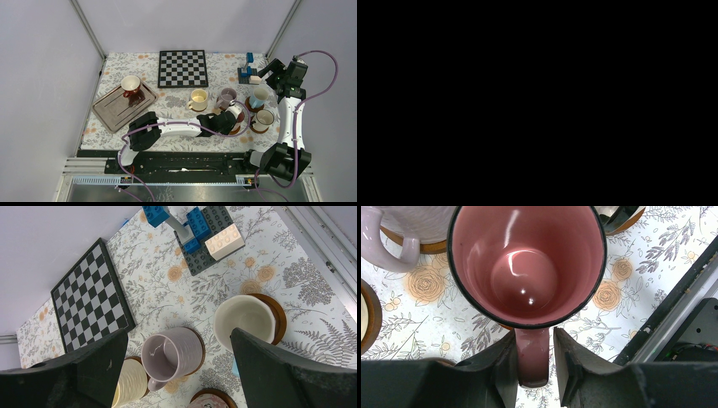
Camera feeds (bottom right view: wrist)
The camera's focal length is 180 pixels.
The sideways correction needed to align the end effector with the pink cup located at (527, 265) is 0.8 centimetres left.
